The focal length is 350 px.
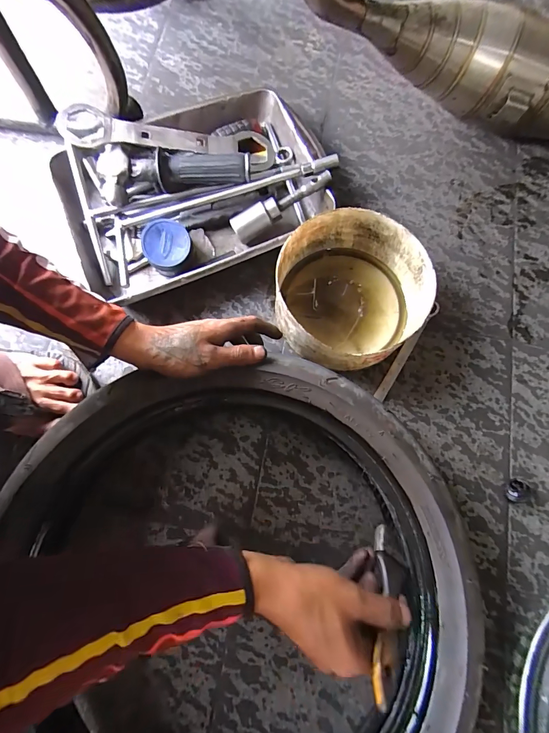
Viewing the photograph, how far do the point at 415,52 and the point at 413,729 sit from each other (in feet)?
2.317

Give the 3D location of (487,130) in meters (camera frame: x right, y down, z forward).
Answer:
(0.323, -0.357, 0.528)

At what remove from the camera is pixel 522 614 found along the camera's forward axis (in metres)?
0.387

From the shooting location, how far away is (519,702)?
365mm

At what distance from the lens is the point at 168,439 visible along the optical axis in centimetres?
43.0

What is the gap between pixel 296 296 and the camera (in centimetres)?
49.3

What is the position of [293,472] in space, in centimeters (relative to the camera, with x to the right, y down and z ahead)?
(2.3, 12.8, 42.0)

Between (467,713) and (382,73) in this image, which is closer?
(467,713)

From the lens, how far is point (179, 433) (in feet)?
1.415

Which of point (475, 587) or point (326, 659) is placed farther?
point (475, 587)

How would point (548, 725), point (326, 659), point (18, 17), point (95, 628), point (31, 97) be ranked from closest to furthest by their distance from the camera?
point (95, 628) → point (326, 659) → point (548, 725) → point (31, 97) → point (18, 17)

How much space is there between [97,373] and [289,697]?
42.3cm

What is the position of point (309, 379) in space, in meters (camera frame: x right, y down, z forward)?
(0.036, 0.013, 0.360)

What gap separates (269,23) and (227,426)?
67.1cm

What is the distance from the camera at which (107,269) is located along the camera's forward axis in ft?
1.568

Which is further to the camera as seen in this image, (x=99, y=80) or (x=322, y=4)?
(x=99, y=80)

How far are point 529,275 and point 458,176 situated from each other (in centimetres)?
18.1

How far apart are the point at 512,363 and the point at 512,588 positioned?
26.5 centimetres

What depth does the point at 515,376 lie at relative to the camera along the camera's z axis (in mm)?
451

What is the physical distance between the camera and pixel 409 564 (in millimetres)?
338

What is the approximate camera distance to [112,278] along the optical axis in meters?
0.475

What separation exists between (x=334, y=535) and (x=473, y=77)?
23.48 inches

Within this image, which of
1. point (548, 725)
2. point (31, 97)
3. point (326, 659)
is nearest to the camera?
point (326, 659)
